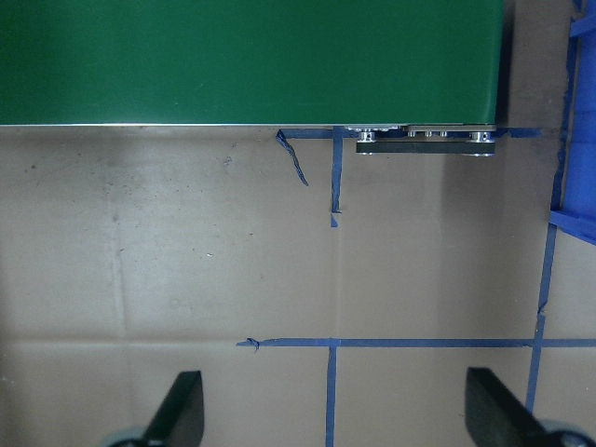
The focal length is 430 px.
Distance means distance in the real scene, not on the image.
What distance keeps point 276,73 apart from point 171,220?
0.201 metres

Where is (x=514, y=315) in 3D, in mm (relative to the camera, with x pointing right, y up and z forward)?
(248, -104, 498)

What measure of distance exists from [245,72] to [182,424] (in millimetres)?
318

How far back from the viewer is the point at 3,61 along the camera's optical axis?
14.80 inches

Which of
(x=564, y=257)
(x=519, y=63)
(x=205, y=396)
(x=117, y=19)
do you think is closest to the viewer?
(x=117, y=19)

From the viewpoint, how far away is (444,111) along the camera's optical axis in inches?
15.02

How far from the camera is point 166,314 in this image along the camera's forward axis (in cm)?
49.9

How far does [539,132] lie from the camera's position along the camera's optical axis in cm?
45.2

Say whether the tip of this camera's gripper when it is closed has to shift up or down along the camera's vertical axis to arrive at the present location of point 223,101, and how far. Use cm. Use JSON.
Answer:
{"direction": "up", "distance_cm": 16.7}

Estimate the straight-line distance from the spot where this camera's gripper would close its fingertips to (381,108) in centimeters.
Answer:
28.0

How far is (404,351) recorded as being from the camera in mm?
508

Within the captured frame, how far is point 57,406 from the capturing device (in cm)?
52.6

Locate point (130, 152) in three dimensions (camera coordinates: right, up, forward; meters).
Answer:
(-0.179, 0.077, 0.459)

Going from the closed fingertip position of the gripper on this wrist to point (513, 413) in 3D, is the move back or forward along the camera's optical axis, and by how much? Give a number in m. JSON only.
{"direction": "back", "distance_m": 0.046}

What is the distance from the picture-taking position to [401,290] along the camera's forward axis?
19.36 inches

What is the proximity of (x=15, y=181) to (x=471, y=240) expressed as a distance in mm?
503

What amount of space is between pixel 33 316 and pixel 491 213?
53.3cm

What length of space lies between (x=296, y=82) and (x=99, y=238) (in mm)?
280

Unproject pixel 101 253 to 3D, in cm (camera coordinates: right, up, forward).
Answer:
(-22.2, -3.2, 48.3)

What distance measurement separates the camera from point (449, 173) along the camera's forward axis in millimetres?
463

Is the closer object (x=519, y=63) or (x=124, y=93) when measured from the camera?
(x=124, y=93)

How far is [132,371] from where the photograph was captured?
1.691ft

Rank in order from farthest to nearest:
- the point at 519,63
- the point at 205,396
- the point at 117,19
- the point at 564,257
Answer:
the point at 205,396 → the point at 564,257 → the point at 519,63 → the point at 117,19

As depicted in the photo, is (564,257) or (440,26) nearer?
(440,26)

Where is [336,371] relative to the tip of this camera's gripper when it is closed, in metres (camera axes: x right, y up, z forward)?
(0.032, -0.116, 0.354)

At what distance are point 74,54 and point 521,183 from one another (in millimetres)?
457
